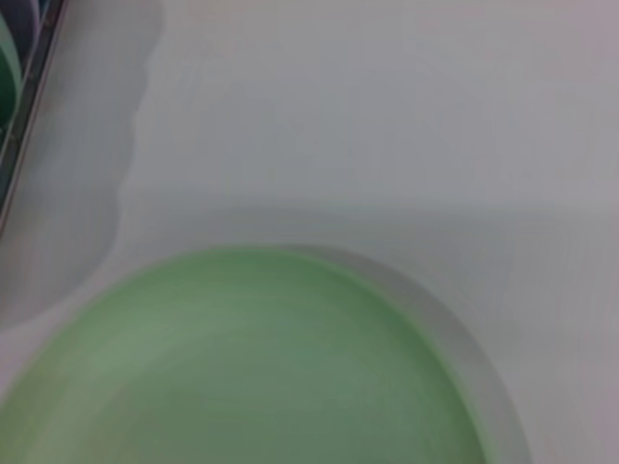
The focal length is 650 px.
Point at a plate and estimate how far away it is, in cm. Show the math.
Pixel: (249, 370)
Endpoints: (28, 370), (446, 370)
Apparent size = 446 − 28 = 418 px
Actual size ≈ 19.3 cm
Depth = focal length × actual size ÷ apparent size = 650 × 19.3 ÷ 418 = 30.0 cm
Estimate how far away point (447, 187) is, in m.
0.306
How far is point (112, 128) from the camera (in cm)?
35.9
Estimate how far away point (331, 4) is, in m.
0.349
